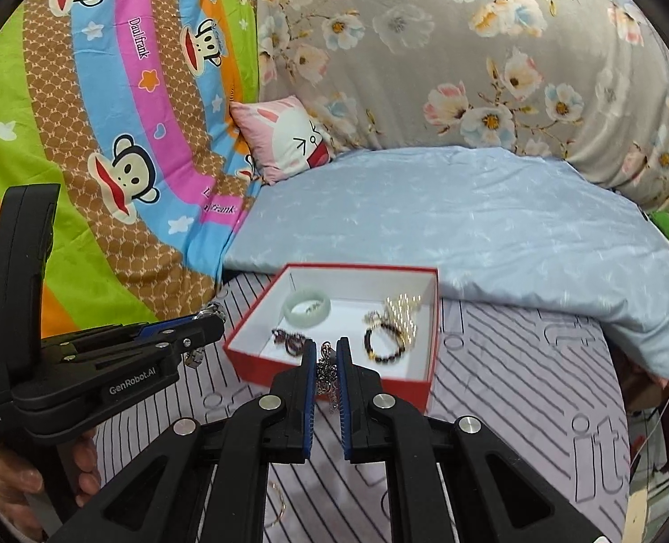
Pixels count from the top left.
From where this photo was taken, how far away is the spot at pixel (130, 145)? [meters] 0.463 m
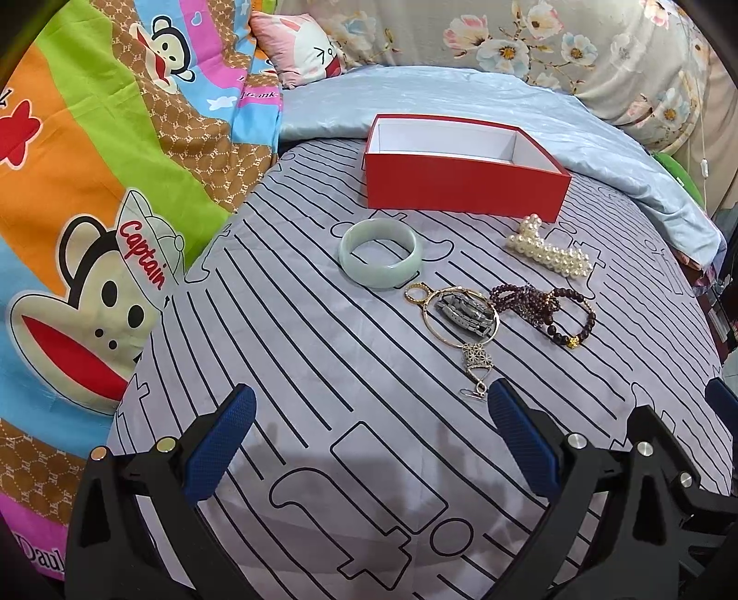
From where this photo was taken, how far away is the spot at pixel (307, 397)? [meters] 0.178 m
